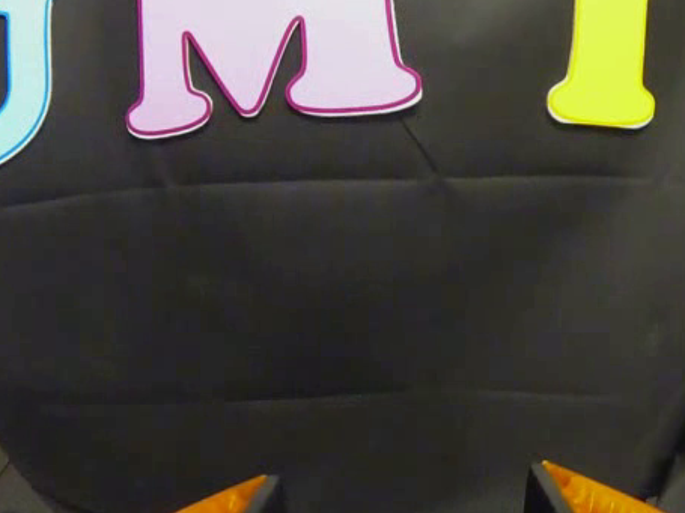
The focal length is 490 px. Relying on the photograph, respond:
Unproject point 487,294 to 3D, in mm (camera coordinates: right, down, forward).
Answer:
(178, 52, 590)

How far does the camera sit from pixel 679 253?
55.9cm

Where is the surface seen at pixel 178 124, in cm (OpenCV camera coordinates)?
(-19.7, -18.1, 54.7)

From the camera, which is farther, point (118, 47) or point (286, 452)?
point (286, 452)

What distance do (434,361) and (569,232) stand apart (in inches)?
10.20

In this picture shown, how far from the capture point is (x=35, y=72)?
520mm

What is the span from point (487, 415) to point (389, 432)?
14.3 cm

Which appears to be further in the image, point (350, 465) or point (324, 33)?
point (350, 465)

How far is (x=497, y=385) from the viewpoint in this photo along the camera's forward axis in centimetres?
62.8

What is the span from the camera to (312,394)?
0.643 m

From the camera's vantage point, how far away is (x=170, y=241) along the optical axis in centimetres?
58.8

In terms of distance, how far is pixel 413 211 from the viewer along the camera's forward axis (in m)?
0.565

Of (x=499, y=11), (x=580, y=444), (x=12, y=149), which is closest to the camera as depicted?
(x=499, y=11)

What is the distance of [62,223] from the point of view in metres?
0.584

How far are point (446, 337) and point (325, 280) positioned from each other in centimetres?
17.5

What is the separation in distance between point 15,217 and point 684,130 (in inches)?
35.69

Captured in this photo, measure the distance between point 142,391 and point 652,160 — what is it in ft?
2.587

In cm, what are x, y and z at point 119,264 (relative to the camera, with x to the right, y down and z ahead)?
(-29.2, 0.6, 59.9)

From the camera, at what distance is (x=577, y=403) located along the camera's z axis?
633 millimetres

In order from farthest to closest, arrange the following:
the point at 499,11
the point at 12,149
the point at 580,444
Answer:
the point at 580,444
the point at 12,149
the point at 499,11

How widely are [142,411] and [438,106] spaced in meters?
0.629

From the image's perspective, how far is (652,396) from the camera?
628 mm

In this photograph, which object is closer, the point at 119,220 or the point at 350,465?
the point at 119,220
